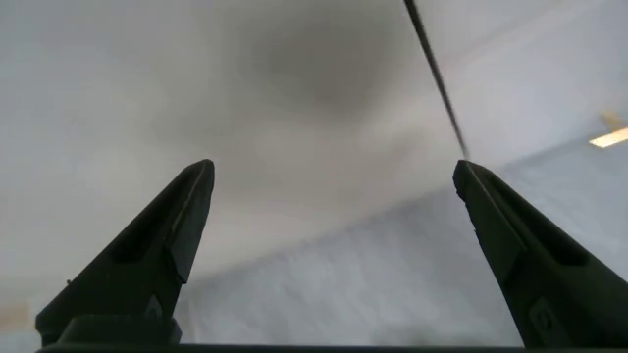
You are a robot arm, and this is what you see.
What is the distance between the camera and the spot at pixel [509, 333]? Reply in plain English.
In this image, the depth of the spot at pixel [509, 333] is roughly 54.9 cm.
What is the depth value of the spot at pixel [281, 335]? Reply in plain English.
The spot at pixel [281, 335] appears at a camera distance of 73.5 cm.
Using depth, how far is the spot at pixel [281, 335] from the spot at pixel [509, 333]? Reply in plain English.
The direct distance between the spot at pixel [281, 335] and the spot at pixel [509, 333] works out to 46.2 cm.
